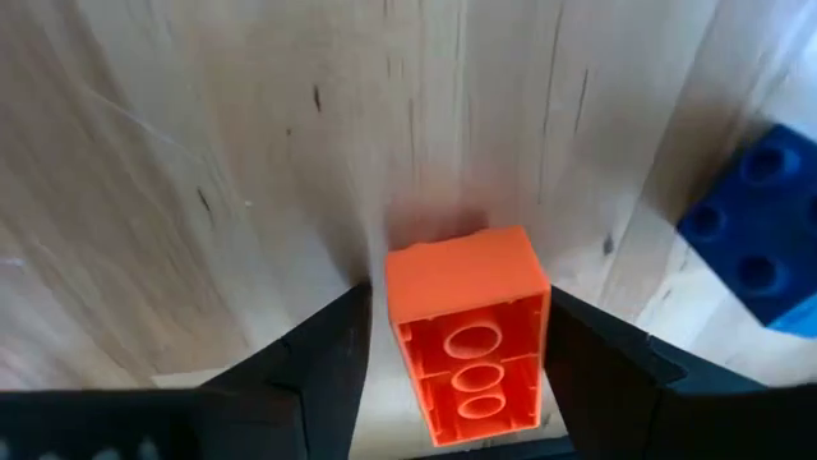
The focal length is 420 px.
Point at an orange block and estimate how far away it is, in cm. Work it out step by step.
Location: (466, 283)
Opposite edges: (401, 350), (546, 321)
Size in the image = sqrt((546 - 401)^2 + (350 - 321)^2) = 148 px
Real size ≈ 3.0 cm
Distance = focal length * real size / size in the image = 420 * 3.0 / 148 = 8.5 cm
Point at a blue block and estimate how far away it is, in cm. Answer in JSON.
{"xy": [749, 225], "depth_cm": 8.7}
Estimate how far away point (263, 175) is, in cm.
8.4
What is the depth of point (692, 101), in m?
0.085
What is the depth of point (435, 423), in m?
0.107
